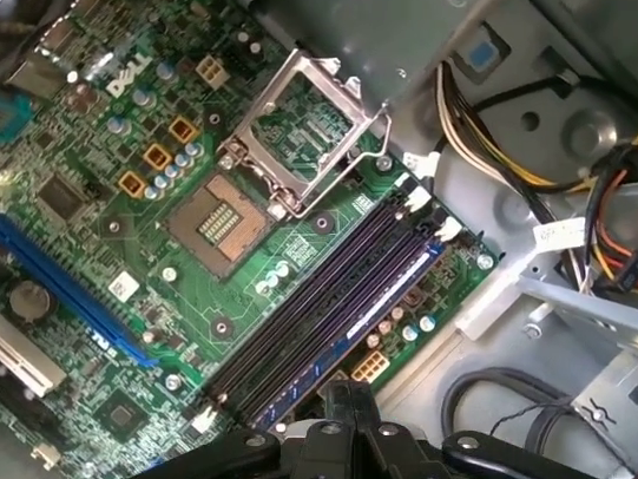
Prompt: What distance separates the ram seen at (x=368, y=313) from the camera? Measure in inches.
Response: About 8.4 in.

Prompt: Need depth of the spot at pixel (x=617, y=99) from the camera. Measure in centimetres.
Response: About 24.4 cm.

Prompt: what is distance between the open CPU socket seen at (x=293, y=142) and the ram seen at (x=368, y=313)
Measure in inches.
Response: About 3.7 in.

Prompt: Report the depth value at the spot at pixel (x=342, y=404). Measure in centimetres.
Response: About 14.1 cm.

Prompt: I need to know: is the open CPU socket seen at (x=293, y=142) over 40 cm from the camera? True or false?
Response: False.

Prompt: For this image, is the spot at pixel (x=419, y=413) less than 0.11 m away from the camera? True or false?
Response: False.

